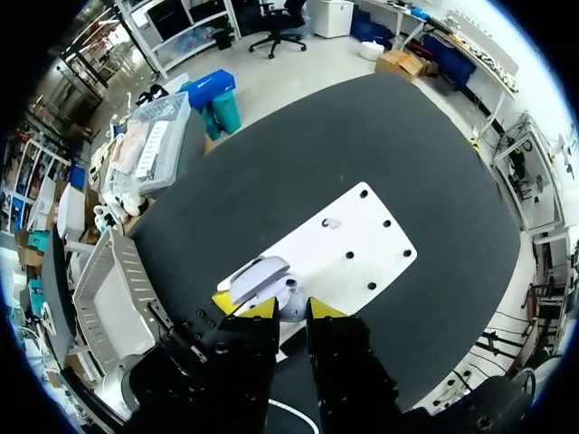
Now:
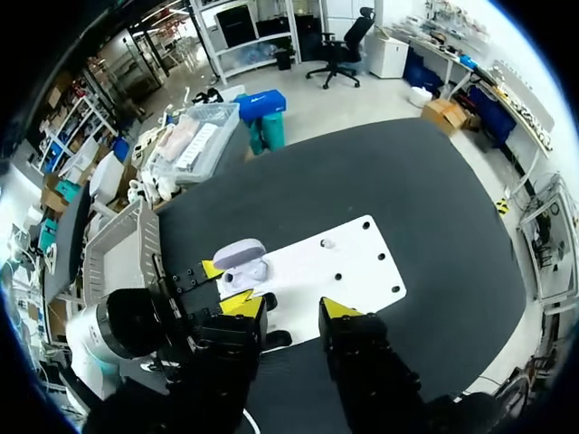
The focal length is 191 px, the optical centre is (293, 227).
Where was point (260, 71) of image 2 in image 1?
[199, 56]
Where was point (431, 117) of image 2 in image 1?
[388, 68]
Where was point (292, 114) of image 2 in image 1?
[242, 90]
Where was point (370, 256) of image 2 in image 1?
[375, 225]
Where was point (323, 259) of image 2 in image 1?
[330, 240]
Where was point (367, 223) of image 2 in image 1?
[365, 191]
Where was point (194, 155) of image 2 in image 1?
[152, 159]
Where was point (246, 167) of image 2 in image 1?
[212, 160]
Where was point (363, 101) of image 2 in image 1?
[312, 64]
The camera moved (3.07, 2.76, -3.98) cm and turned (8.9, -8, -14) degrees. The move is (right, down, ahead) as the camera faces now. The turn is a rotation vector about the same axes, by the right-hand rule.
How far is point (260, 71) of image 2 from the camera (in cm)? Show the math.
Match in image 1: (199, 56)
Lens distortion: too large to triangulate
Depth ≈ 215.6 cm
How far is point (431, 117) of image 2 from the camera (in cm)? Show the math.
Match in image 1: (388, 68)
Lens distortion: too large to triangulate
Depth ≈ 129.5 cm
